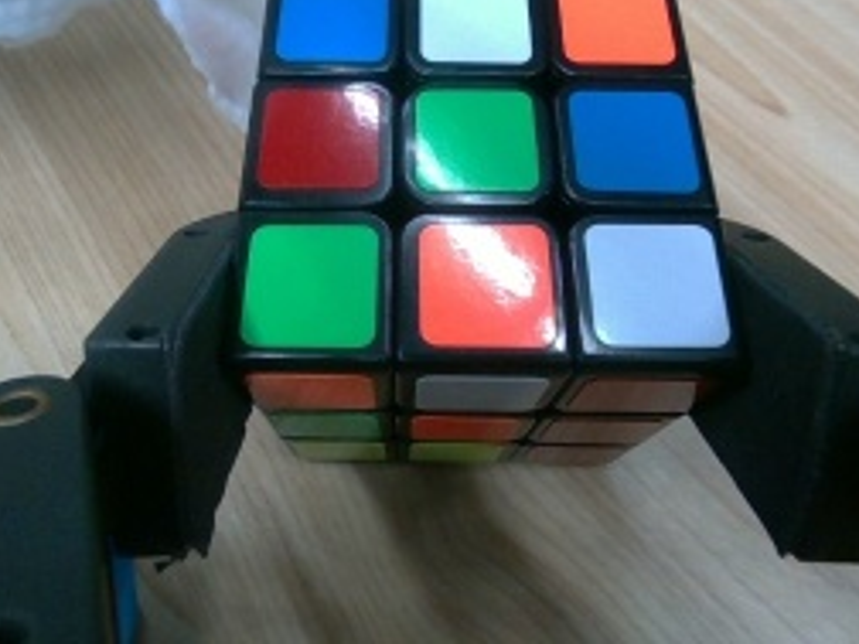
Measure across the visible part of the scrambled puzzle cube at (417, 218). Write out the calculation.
Real size ≈ 4.8 cm
Opposite edges: (247, 218), (714, 218)
Size in pixels = 714 − 247 = 467 px
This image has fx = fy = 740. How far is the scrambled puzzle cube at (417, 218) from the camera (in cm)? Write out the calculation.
Distance from the camera = focal length × real size / size in pixels = 740 × 4.8 / 467 = 7.6 cm
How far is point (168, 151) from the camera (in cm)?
15.9
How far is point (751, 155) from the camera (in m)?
0.156
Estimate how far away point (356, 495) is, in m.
0.126
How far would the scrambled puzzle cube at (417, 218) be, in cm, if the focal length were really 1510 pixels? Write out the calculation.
Distance from the camera = focal length × real size / size in pixels = 1510 × 4.8 / 467 = 15.5 cm
